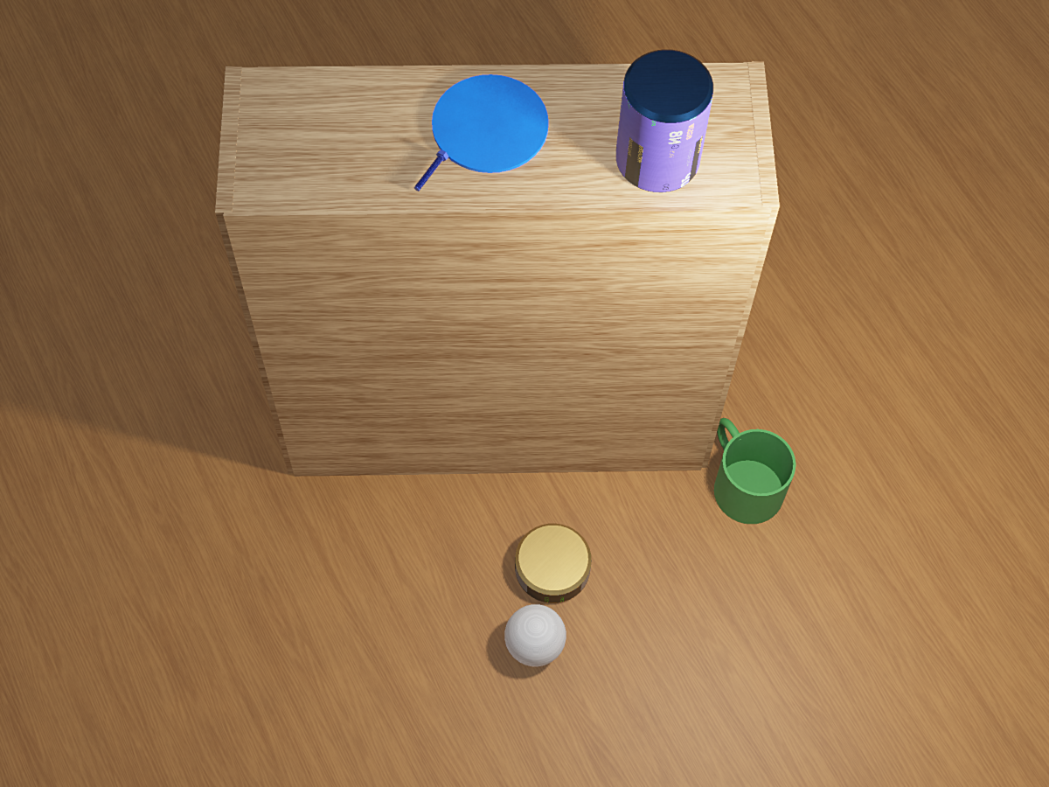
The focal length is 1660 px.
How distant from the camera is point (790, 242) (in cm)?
206.7

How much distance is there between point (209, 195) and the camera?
2085 millimetres

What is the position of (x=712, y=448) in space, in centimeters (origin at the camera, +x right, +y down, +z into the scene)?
(21.3, 6.2, 187.9)

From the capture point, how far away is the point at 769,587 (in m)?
1.863

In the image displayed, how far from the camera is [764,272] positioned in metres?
2.047

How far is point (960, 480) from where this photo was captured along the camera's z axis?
192.5cm

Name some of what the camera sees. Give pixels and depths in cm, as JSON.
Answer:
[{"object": "ball", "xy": [535, 635], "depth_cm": 176.6}, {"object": "mug", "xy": [753, 473], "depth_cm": 192.1}]

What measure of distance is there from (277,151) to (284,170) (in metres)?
0.021

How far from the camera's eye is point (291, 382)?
1702mm

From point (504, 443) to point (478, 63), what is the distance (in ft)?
1.954

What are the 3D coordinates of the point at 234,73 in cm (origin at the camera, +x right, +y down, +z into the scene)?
(-26.0, -28.7, 148.6)

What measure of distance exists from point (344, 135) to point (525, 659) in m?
0.624

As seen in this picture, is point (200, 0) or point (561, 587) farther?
point (200, 0)

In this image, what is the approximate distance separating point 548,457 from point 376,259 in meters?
0.469

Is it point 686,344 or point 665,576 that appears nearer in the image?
point 686,344

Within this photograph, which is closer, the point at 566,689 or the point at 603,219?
the point at 603,219

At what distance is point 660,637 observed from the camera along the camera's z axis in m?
1.835

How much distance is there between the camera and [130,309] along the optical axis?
201.0 cm
